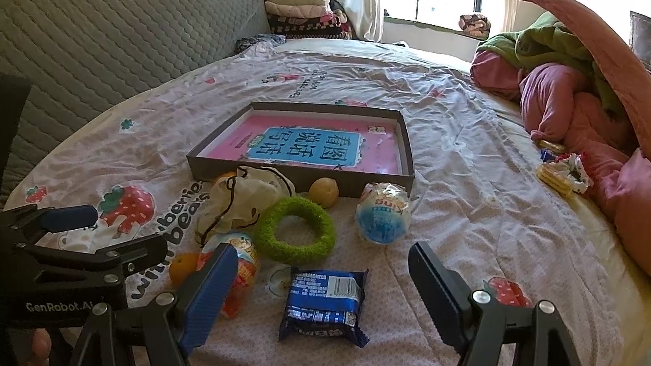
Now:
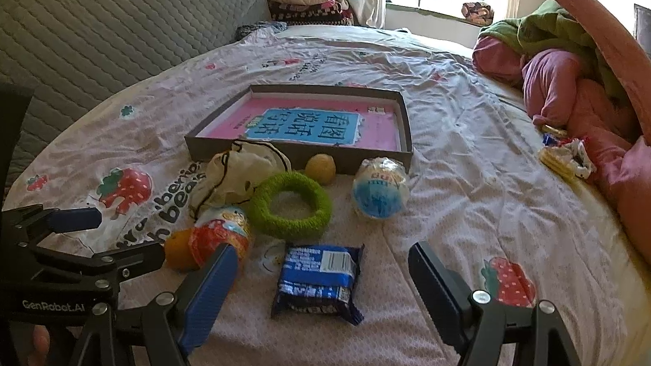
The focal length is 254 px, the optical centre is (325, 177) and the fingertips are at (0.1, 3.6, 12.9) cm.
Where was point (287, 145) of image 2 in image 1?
[290, 167]
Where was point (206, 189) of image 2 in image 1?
[212, 215]
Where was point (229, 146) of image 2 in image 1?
[233, 170]
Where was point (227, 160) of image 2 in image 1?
[233, 186]
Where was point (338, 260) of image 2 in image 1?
[343, 285]
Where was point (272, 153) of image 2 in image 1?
[276, 177]
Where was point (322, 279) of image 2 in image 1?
[328, 304]
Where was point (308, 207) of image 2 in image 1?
[312, 232]
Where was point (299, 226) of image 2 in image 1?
[305, 252]
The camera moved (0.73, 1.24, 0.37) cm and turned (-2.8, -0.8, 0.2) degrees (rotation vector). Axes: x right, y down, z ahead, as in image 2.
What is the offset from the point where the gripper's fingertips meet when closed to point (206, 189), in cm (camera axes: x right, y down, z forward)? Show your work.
Match in image 1: (212, 215)
Lens distortion: too large to triangulate
Depth by eye ≈ 18.7 cm
Right of the camera ≈ -9.5 cm
Down from the camera ≈ 0.9 cm
Offset = (right, down, depth) − fingertips = (-9.5, 0.9, 18.7) − (0.1, 3.6, 12.9) = (-9.6, -2.7, 5.8) cm
Between the fingers? no
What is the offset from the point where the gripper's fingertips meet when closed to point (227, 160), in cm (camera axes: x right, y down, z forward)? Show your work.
Match in image 1: (233, 186)
Lens distortion: too large to triangulate
Depth by eye ≈ 19.3 cm
Right of the camera ≈ -7.8 cm
Down from the camera ≈ -1.4 cm
Offset = (right, down, depth) − fingertips = (-7.8, -1.4, 19.3) − (0.1, 3.6, 12.9) = (-7.9, -5.0, 6.4) cm
Between the fingers? no
